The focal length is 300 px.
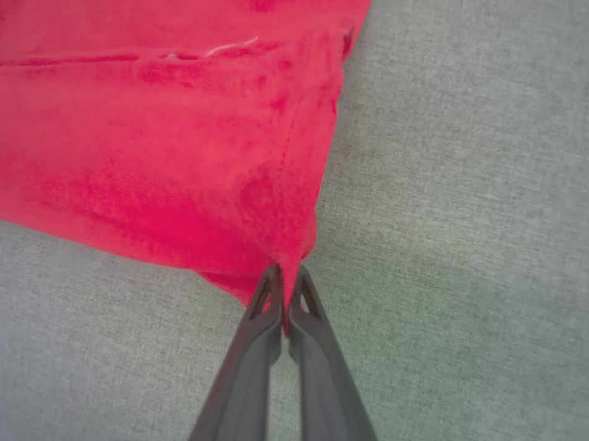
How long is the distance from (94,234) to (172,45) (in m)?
0.101

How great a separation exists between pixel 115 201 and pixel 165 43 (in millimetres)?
82

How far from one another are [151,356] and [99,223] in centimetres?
6.9

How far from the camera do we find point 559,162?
0.434ft

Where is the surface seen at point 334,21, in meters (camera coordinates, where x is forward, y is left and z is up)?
(0.140, -0.018, 0.092)

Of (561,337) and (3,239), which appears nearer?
(561,337)

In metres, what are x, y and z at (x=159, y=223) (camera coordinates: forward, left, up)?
(0.138, 0.063, -0.001)

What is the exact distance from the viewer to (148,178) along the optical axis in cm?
13.3

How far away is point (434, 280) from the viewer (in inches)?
5.18

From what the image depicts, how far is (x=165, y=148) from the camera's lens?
13.4 centimetres

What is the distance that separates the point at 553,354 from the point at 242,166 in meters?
0.148

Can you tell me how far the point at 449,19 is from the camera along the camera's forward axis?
146 millimetres

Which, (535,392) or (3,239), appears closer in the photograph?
(535,392)

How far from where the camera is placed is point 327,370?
0.063 m

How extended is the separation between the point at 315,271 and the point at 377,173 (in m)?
0.052

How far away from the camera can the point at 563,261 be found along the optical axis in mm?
127

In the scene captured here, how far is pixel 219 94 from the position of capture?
13.9 cm

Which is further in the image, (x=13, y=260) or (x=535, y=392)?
(x=13, y=260)

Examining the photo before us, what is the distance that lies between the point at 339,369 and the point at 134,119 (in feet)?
0.451

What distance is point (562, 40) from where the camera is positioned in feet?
0.462

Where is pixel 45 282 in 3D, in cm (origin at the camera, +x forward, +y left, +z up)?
(15.4, 13.2, -3.3)
